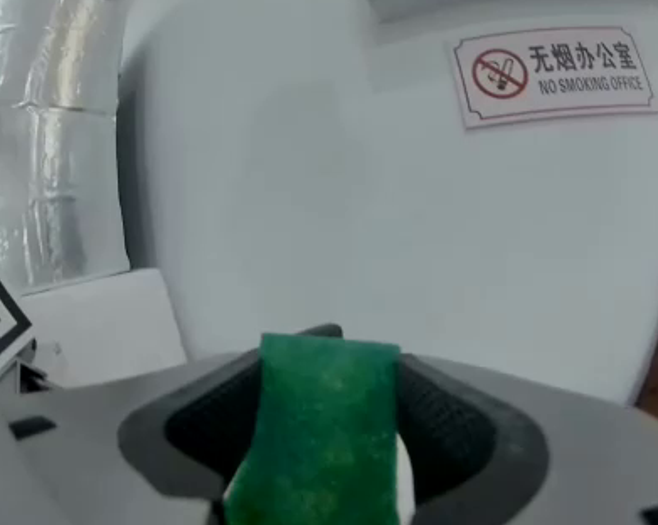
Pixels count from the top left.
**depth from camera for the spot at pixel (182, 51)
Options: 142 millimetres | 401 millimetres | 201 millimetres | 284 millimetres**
401 millimetres

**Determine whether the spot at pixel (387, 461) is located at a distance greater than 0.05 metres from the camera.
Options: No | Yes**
Yes

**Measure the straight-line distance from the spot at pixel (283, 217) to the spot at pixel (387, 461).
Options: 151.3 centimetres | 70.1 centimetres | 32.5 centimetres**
32.5 centimetres

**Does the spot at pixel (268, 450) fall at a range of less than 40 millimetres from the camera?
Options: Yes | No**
No

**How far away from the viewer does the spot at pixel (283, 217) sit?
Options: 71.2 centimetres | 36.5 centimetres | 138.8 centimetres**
36.5 centimetres

